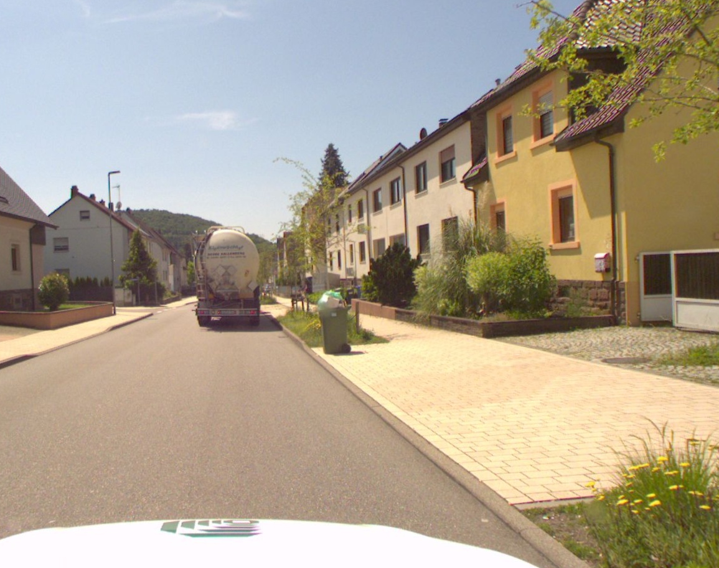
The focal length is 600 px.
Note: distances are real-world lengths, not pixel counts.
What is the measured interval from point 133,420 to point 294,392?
2711 millimetres

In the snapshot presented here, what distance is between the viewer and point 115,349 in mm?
14680

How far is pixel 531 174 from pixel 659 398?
12.3 metres

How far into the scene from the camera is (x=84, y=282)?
45.1 metres

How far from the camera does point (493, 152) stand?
2154 centimetres

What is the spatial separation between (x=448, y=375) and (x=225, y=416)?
163 inches

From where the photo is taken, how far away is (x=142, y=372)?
10527 mm

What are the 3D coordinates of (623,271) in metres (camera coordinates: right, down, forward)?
(5.59, -0.28, 15.58)

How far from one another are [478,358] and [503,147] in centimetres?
1114

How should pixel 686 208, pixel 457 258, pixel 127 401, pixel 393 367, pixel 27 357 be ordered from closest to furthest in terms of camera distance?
pixel 127 401 → pixel 393 367 → pixel 27 357 → pixel 686 208 → pixel 457 258

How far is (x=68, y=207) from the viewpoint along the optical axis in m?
52.2

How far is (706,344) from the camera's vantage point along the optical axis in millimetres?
11194

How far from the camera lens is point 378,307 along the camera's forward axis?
25.1 m

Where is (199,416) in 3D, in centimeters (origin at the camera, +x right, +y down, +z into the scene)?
(-195, 160, 708)

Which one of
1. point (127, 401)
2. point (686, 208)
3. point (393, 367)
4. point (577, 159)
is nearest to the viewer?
point (127, 401)

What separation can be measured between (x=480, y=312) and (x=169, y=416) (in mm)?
11928

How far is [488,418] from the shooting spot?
7025 millimetres

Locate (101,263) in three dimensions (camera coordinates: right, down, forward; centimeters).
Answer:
(-2429, -196, 5293)

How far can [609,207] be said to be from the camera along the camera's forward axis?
52.2ft

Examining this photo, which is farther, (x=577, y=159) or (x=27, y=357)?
(x=577, y=159)

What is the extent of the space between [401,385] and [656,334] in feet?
20.9

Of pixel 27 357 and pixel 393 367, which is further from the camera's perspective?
pixel 27 357

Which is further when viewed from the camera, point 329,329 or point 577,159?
point 577,159
